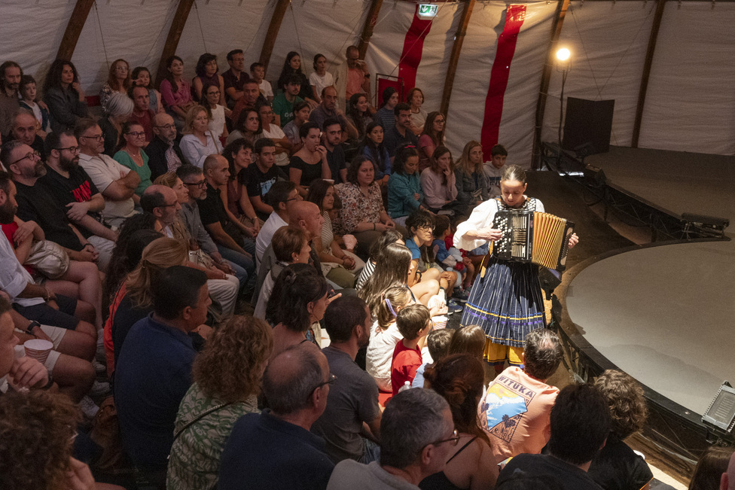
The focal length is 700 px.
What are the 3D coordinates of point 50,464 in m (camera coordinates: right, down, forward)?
(-0.80, 0.56, 1.79)

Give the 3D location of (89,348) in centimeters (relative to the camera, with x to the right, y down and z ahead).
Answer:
(-160, 59, 407)

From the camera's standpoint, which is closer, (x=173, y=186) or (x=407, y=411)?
(x=407, y=411)

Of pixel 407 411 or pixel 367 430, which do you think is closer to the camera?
pixel 407 411

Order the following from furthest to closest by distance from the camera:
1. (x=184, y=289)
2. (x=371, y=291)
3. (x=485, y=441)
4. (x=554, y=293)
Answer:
(x=554, y=293), (x=371, y=291), (x=184, y=289), (x=485, y=441)

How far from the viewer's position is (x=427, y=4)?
10.7m

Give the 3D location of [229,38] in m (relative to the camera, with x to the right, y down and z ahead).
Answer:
(-1.82, -2.72, 9.24)

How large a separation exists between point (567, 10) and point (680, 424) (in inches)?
347

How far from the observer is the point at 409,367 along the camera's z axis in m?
3.86

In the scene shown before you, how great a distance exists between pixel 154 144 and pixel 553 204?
5.90 meters

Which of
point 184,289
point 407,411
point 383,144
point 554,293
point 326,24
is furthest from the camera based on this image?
point 326,24

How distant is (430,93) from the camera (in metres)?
11.6

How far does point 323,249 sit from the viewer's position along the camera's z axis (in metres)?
5.65

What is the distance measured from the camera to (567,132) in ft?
37.9

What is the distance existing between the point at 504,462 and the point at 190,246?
2883 millimetres

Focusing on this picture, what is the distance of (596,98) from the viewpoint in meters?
11.9

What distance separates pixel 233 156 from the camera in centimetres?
628

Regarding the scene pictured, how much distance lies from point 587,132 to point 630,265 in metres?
5.25

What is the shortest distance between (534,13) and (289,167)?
6214 millimetres

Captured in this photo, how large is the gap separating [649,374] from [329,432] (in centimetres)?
259

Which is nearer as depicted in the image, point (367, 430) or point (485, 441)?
point (485, 441)

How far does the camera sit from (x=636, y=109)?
470 inches

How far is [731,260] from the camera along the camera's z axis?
6.87 m
